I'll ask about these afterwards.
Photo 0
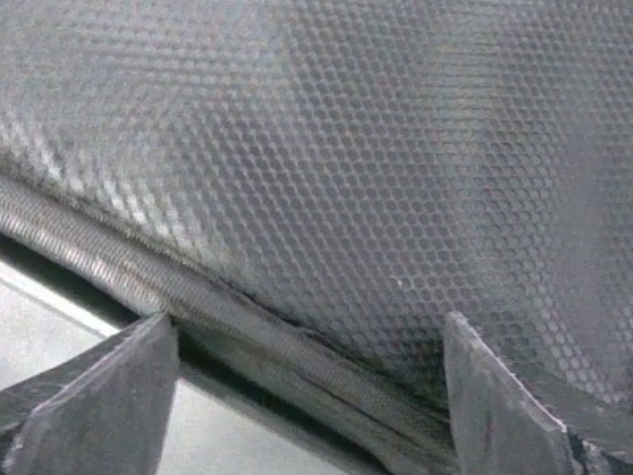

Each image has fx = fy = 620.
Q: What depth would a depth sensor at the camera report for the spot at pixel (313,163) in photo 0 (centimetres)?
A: approximately 15.4cm
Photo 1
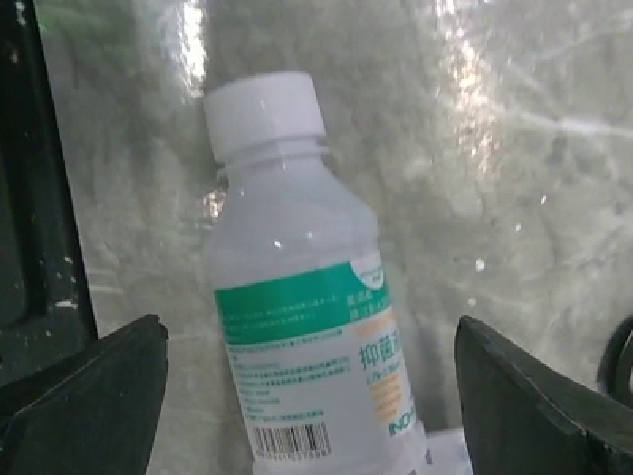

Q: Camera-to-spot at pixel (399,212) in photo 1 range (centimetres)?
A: approximately 18.2cm
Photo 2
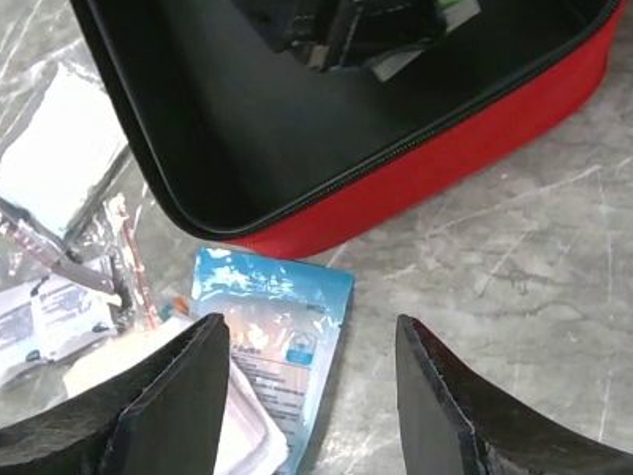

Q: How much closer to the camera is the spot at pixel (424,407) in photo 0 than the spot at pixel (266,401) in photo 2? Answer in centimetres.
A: 18.3cm
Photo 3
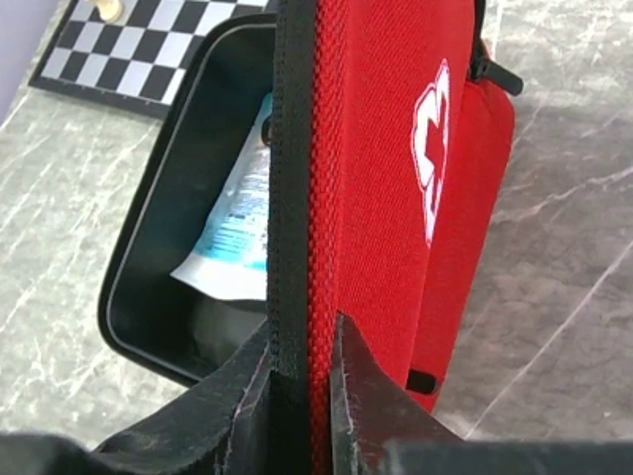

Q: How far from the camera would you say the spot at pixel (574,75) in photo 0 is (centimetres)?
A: approximately 17.9cm
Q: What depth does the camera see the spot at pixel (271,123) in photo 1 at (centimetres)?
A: approximately 14.7cm
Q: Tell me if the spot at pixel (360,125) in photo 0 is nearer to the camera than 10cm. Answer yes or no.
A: no
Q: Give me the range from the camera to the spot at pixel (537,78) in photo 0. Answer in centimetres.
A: approximately 17.5cm
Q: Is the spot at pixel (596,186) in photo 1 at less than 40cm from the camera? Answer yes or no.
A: yes
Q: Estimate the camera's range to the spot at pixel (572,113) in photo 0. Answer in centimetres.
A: approximately 17.7cm
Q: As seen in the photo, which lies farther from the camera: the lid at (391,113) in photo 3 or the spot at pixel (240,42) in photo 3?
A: the spot at pixel (240,42) in photo 3
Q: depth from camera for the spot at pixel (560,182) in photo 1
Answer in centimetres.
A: approximately 17.7cm
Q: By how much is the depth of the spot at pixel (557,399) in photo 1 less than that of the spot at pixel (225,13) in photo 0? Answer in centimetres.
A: 6.7cm
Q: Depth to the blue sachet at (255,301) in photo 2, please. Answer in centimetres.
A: approximately 35.0cm
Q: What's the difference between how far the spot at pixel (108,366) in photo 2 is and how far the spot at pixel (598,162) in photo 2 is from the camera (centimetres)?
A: approximately 6.5cm
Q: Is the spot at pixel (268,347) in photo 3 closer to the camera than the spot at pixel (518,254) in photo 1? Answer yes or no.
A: yes
